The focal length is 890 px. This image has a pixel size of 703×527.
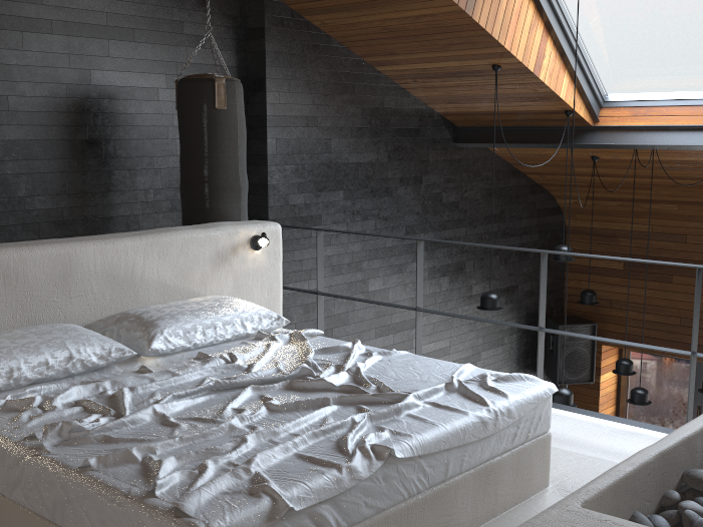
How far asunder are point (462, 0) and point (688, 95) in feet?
7.37

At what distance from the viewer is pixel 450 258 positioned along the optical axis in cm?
858

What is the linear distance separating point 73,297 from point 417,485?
6.56ft

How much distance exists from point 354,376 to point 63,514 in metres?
1.29

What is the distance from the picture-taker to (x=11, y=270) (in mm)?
3843

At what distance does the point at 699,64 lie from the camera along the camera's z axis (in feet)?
22.2

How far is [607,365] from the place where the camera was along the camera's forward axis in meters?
10.3

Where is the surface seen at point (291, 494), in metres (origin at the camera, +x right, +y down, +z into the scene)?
(-0.17, 0.64, 2.43)

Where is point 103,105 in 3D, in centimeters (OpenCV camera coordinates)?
(-161, -102, 582)

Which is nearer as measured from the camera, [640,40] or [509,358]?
[640,40]

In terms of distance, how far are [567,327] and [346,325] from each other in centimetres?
319

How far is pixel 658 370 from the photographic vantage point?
1016 centimetres

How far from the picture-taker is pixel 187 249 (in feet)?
14.9

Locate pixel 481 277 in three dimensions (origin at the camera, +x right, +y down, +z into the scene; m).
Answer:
(1.32, 0.14, 9.01)

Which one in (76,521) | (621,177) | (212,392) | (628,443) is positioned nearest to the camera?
(76,521)

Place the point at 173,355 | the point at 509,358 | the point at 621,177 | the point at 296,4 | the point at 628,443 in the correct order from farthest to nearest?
the point at 509,358
the point at 621,177
the point at 296,4
the point at 628,443
the point at 173,355

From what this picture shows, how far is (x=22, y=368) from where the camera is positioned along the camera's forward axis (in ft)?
11.2

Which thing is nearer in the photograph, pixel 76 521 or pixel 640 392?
pixel 76 521

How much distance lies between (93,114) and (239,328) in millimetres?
2302

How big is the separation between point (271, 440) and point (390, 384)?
77cm

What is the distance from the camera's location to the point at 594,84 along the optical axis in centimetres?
739

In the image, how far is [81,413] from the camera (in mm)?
3108

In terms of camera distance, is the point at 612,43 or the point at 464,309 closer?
the point at 612,43
